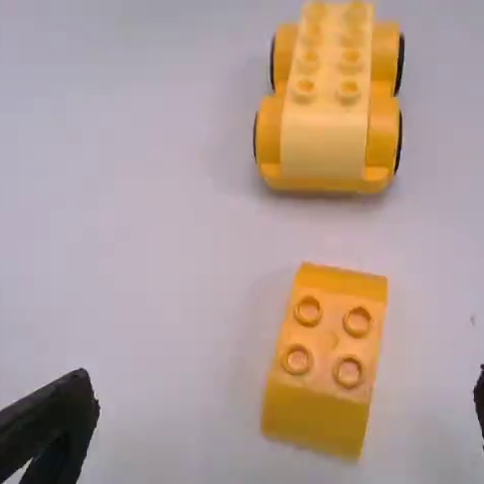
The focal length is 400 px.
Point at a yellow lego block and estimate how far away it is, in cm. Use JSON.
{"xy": [322, 375], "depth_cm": 11.4}
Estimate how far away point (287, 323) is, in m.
0.122
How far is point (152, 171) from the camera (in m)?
0.191
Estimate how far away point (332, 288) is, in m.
0.125
